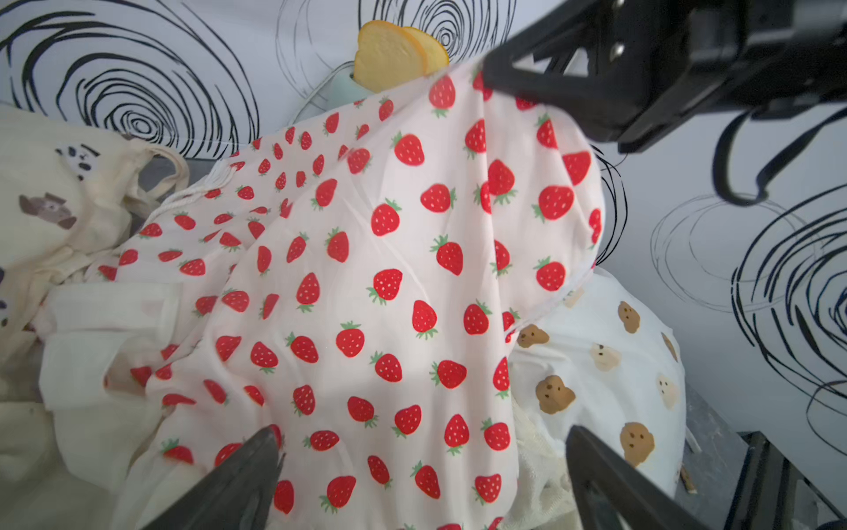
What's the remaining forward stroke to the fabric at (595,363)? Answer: 17.4 cm forward.
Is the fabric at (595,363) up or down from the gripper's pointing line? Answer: Down.
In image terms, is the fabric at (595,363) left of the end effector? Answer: Nope
